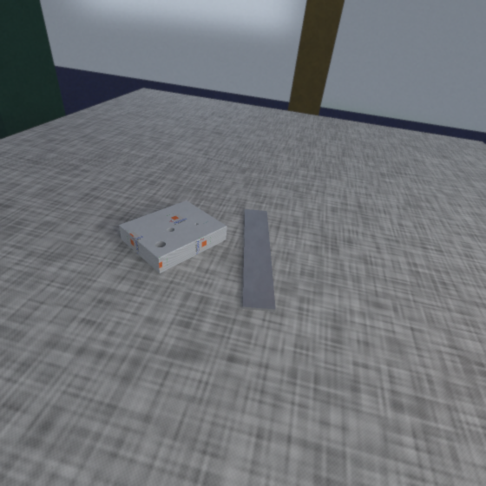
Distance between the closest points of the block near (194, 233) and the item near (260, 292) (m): 0.022
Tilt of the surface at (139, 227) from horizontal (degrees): 0
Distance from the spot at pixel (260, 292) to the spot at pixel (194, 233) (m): 0.102
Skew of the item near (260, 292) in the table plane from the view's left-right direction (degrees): 89
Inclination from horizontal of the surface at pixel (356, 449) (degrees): 0
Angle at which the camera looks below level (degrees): 36
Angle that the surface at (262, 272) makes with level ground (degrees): 0
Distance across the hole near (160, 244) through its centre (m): 0.011
